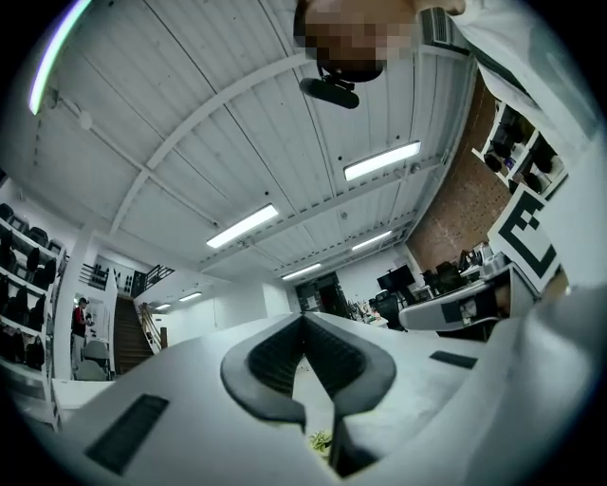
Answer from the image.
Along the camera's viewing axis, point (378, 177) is 234 centimeters out.
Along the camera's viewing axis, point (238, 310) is 350 centimeters out.
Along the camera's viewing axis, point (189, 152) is 119 centimeters out.
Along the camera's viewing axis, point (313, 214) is 251 centimeters out.
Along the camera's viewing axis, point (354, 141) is 165 centimeters out.
